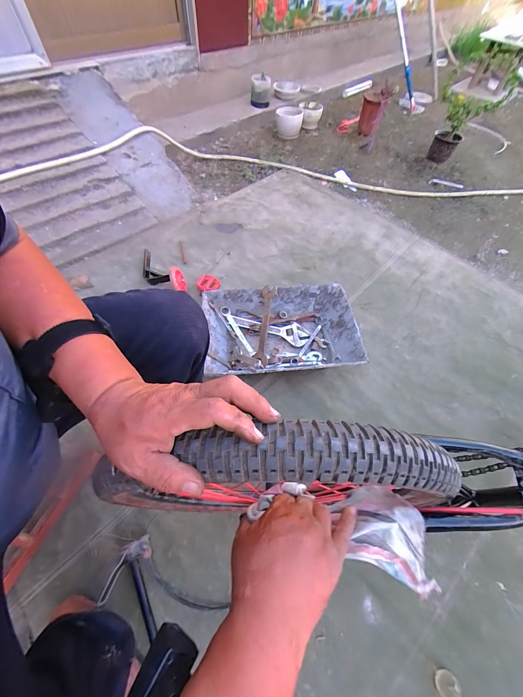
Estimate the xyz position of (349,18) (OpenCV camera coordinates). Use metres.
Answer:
(0.514, -1.919, 1.596)

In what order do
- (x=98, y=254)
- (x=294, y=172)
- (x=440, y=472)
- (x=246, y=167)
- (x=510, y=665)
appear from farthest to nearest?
(x=246, y=167)
(x=294, y=172)
(x=98, y=254)
(x=510, y=665)
(x=440, y=472)

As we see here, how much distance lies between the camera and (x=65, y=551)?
0.626 meters

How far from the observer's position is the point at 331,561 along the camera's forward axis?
259mm

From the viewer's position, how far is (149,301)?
406 millimetres

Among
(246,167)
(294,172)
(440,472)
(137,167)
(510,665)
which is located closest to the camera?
(440,472)

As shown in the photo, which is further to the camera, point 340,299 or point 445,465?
point 340,299

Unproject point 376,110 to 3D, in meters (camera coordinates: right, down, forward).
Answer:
(0.615, -1.269, 1.462)

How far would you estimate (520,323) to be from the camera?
39.12 inches

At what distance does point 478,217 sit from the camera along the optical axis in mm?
1311

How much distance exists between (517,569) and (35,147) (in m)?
2.223

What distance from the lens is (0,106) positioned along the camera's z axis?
1214 mm

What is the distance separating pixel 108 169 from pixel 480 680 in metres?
2.074

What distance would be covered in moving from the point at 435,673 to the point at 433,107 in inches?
100.24

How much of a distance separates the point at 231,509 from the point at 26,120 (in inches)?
72.47

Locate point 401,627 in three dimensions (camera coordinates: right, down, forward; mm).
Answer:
(294, 584, 574)

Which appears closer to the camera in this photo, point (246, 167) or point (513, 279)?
point (513, 279)

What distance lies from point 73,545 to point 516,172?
2.406 meters

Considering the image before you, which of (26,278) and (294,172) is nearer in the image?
(26,278)

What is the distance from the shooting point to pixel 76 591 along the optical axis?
57.0 cm

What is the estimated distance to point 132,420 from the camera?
224mm

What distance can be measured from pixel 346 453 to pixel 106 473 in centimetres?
24.2

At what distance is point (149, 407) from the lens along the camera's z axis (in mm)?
226
